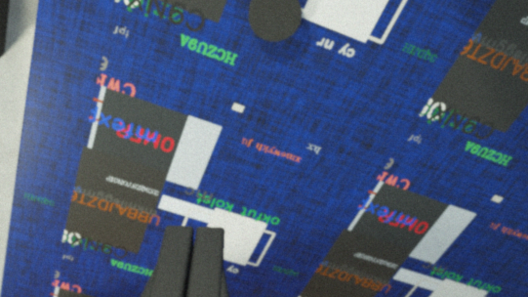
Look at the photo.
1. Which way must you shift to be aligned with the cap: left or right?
Right.
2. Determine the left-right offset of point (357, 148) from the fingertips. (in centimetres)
13.1 cm to the right.
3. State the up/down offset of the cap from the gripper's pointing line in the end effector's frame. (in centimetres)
0.9 cm up.
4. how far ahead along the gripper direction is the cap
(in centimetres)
29.3 cm.
